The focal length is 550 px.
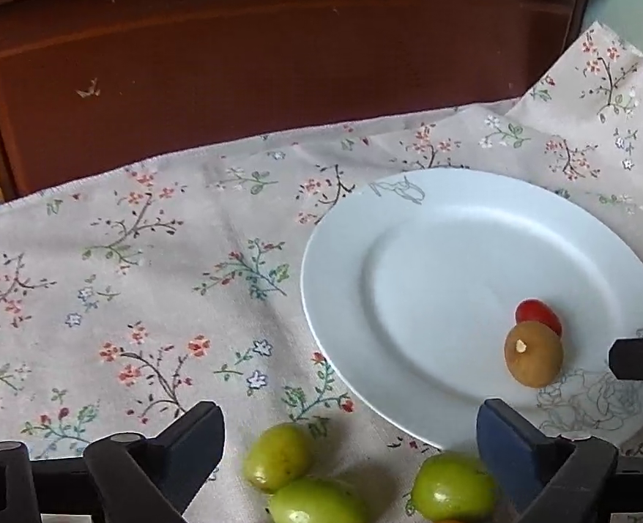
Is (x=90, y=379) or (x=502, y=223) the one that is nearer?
(x=90, y=379)

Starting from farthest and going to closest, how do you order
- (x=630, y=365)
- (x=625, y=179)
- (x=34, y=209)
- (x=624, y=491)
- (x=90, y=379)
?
(x=625, y=179)
(x=34, y=209)
(x=90, y=379)
(x=630, y=365)
(x=624, y=491)

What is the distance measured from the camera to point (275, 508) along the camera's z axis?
0.181 meters

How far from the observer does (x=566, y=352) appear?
255 mm

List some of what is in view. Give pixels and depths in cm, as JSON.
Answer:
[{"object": "red cherry tomato", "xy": [538, 316], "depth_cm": 24.8}, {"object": "floral cloth", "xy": [58, 286], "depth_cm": 27.7}, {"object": "brown fruit", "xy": [532, 354], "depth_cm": 22.8}, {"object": "white plate", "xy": [425, 242], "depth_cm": 30.7}]

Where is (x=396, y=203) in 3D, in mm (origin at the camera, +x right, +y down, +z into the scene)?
(44, -35, 321)

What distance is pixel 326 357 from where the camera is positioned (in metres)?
0.236

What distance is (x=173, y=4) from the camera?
0.280 metres

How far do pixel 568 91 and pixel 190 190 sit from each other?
29.9 cm

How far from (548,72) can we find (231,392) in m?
0.344

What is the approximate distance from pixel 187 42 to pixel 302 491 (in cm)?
25.4

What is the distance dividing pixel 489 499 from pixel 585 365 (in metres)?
0.105

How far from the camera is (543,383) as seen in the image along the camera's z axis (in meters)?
0.230

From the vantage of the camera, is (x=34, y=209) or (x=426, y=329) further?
(x=34, y=209)

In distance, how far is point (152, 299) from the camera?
0.272 meters

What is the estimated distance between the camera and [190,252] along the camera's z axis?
0.298 meters

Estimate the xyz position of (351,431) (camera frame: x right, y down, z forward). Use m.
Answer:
(0.012, 0.072, 0.225)

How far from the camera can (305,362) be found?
0.827ft
